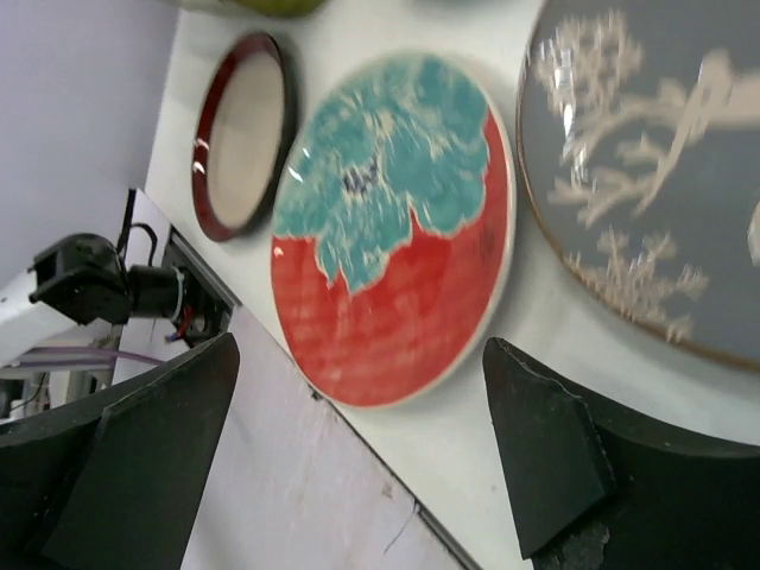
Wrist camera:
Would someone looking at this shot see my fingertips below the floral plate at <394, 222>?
Yes.

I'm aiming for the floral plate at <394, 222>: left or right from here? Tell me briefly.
Looks like right.

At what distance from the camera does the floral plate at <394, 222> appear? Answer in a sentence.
That's 11.6 in.

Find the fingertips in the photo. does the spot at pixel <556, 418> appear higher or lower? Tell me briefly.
In the photo, the spot at pixel <556, 418> appears lower than the fingertips.

